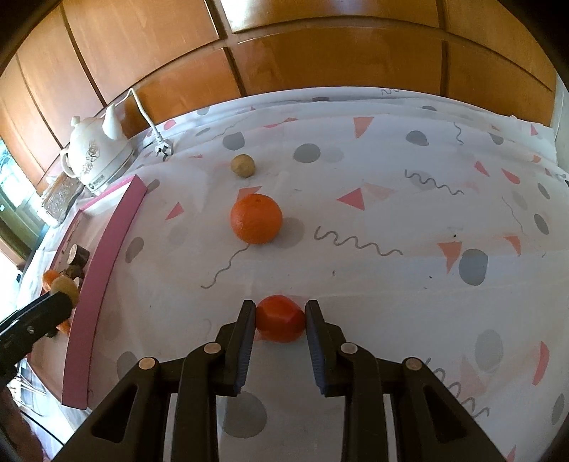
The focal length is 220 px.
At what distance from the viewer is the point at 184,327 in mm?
140

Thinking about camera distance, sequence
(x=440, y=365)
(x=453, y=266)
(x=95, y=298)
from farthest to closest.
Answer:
(x=95, y=298) > (x=453, y=266) > (x=440, y=365)

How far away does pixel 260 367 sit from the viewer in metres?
0.116

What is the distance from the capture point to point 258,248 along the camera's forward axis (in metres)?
0.169

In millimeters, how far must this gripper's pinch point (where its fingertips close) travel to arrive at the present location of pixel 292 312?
18

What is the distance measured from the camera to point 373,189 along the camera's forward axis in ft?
0.590

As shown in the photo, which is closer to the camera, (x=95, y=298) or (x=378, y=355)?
(x=378, y=355)

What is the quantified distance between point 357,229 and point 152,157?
390 millimetres

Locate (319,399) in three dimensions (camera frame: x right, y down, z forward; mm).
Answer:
(23, 84, 98)

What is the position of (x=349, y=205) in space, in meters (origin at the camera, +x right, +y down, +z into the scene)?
(0.060, -0.036, 0.176)

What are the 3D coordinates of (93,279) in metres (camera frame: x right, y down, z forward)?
(-0.186, 0.033, 0.160)

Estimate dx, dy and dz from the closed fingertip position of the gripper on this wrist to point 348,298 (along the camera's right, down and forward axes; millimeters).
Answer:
(43, -4, 1)

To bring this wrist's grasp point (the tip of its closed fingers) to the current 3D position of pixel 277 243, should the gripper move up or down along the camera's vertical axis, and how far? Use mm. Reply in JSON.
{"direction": "up", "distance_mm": 40}

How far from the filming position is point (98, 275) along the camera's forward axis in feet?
0.550

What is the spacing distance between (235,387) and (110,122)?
0.504 meters

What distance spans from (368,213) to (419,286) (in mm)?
73

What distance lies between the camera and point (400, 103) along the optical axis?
10.25 inches

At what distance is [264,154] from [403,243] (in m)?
0.183

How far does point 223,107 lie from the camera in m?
0.338

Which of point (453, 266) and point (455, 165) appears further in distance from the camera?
point (455, 165)

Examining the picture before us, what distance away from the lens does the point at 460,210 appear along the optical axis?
14.5cm

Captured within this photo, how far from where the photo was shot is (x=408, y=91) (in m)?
0.257

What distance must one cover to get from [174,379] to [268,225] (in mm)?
115

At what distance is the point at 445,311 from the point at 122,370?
0.797 feet

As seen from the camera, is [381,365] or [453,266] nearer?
[381,365]

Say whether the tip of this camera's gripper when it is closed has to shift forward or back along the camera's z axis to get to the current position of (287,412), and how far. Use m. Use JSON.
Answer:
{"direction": "back", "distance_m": 0.033}

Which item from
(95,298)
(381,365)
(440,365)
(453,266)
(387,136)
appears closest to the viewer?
(381,365)
